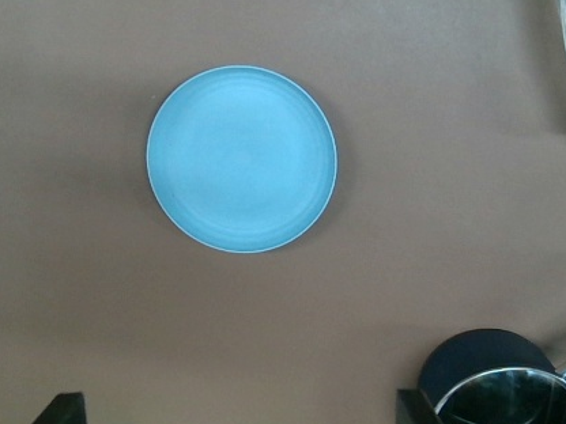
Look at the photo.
Of the surface at 185,417 and the surface at 336,129, the more distant from the viewpoint is the surface at 185,417.
The camera sees the blue plate located at 242,158 at a depth of 57.1 centimeters.
Going straight from the surface at 378,109 to the blue plate located at 242,158 covers 15.4 centimeters.
The distance of the surface at 362,356 from the surface at 336,129 is about 27.7 centimeters.
The estimated depth of the surface at 56,16 from the camera is 54.2 centimeters.
